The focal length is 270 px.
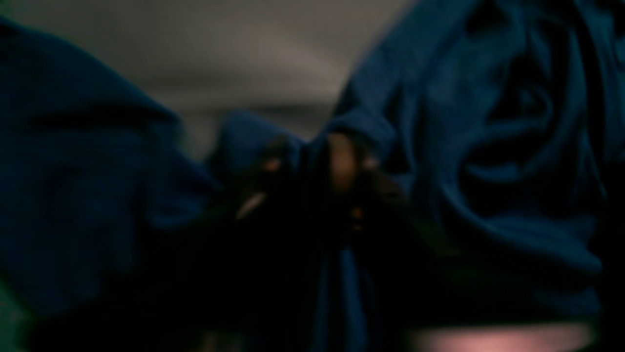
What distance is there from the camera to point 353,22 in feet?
0.479

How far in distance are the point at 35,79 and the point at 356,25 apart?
15.6cm

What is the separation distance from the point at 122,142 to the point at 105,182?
0.020m

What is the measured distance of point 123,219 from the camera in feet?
0.392

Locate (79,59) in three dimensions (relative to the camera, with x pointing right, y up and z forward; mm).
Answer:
(-109, 54, 119)

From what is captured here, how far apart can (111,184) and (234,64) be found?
0.272 feet

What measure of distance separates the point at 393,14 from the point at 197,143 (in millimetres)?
126

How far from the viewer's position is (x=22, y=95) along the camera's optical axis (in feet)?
0.376

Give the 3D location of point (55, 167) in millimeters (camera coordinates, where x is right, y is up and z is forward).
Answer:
(-121, 5, 120)

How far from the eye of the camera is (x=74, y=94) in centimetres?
11.8

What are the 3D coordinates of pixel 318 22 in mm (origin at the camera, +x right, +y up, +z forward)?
(0, 85, 144)

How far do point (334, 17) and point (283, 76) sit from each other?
0.044 metres

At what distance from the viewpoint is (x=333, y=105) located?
0.137 metres

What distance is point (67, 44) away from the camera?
119 mm

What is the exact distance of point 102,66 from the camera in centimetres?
12.1

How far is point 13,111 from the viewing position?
11.4 centimetres

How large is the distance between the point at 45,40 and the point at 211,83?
0.073 metres

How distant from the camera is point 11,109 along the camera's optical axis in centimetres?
11.3
